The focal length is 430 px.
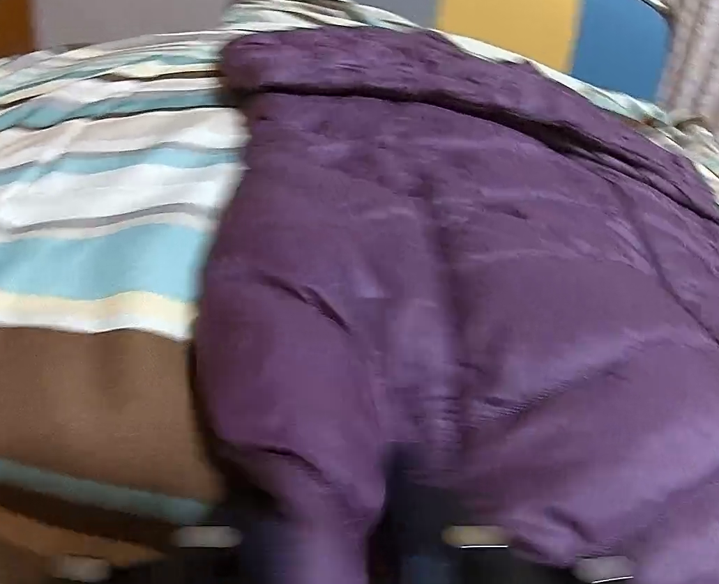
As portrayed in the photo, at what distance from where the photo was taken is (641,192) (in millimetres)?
283

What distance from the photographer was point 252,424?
3.70 inches

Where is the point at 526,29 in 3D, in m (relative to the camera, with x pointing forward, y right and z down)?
(0.941, 0.446, -0.722)

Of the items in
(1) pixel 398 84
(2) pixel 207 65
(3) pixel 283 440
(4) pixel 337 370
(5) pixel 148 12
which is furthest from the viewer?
(5) pixel 148 12

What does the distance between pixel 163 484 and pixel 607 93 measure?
1360 mm

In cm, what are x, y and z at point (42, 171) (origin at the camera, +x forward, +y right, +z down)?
(20.1, -18.8, -8.0)

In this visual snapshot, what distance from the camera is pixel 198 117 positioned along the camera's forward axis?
0.854 ft

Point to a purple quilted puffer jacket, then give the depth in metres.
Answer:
(481,277), 0.165 metres

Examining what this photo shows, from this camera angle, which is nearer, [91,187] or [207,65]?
[91,187]

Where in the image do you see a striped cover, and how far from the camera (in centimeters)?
(14,249), 14.8 centimeters

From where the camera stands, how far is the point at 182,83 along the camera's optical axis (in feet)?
1.034

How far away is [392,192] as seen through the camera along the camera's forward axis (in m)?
0.200

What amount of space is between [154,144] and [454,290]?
0.623ft

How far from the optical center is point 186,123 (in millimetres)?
251

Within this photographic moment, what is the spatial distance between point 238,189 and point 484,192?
0.123 m

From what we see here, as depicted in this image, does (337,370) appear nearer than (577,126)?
Yes

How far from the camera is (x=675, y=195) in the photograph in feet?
1.036

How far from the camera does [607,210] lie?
244 millimetres

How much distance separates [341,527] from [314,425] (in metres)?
0.024
